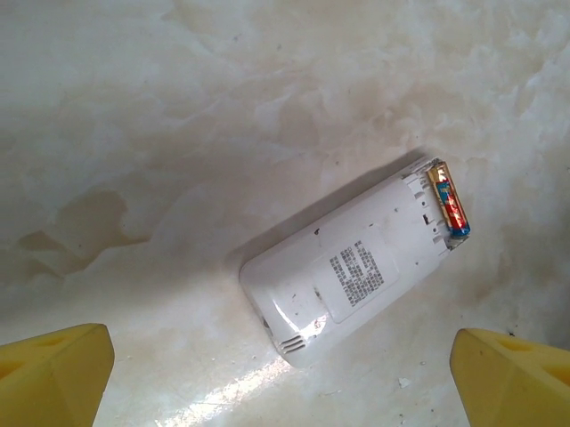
Give the depth of the surface at (169, 333) relative to the camera. (in inches)
5.8 in

Farther one, the surface at (350, 49) or the tabletop near (179, 133)?
the surface at (350, 49)

For this image, determine the depth of the remote near (347, 268). (in inches)
6.3 in

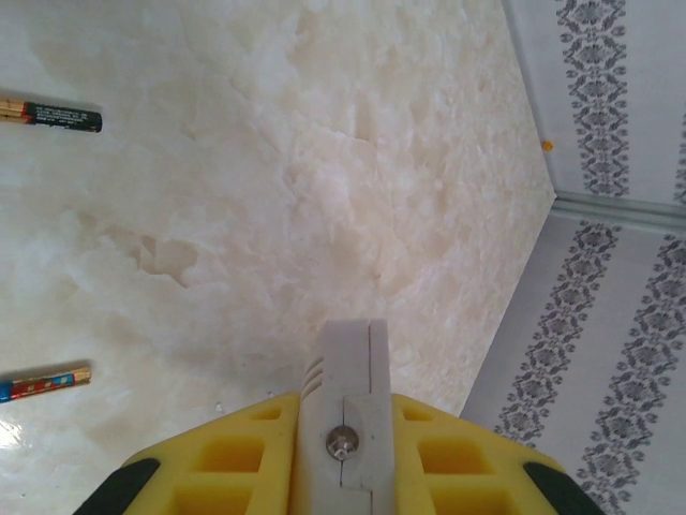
Give the depth of the orange-and-blue battery near (43, 380) relative to the camera. (in inches)
8.7 in

Farther one, the surface at (247, 327) or the surface at (51, 429)?
the surface at (247, 327)

For this image, determine the depth of the surface at (637, 252). (in inches)
28.7 in

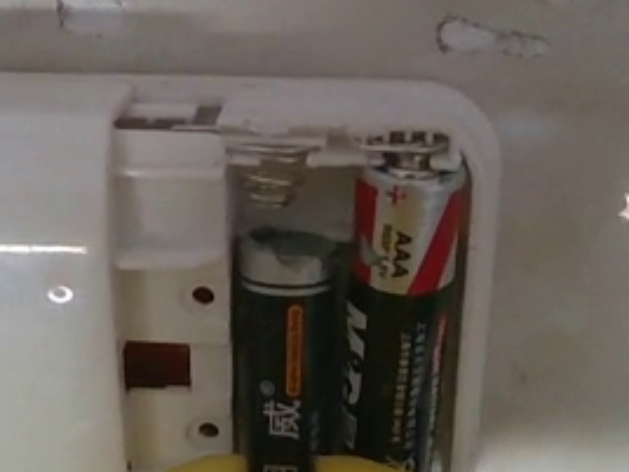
Give the depth of the dark battery near (285, 400) relative to the camera. (in inches)
3.6 in

For this image, determine the depth of the surface at (402, 416). (in inches)
3.7 in

